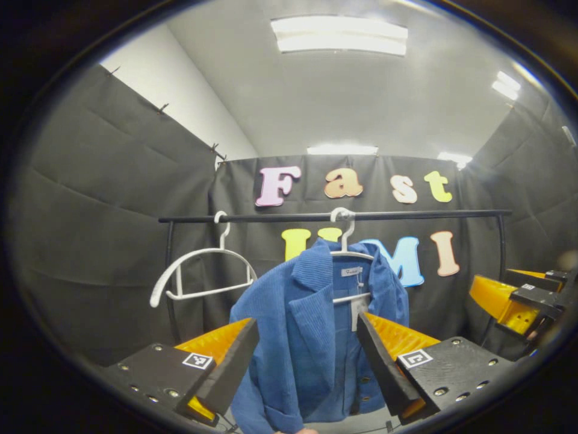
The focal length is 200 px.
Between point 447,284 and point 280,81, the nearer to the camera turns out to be point 447,284.
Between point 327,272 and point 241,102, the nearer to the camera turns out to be point 327,272.
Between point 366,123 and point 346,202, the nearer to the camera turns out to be point 346,202.
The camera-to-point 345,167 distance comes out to 121 centimetres.
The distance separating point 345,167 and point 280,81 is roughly 144 centimetres.
